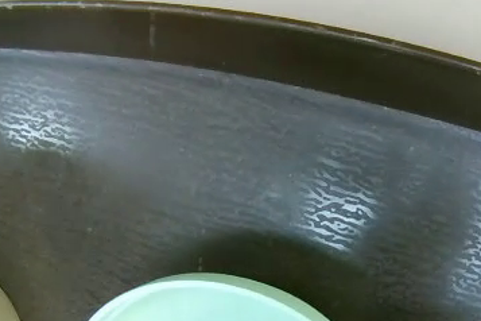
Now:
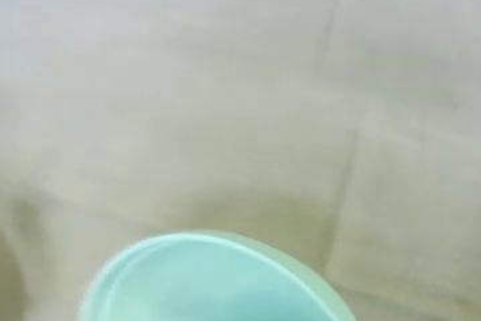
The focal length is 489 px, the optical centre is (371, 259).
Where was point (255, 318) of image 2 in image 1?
out of view
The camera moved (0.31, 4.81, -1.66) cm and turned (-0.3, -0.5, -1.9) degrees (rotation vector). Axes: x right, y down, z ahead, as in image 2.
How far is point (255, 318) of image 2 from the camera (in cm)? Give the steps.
Match in image 1: out of view, so can't triangulate
Depth by eye ~ 16.0 cm
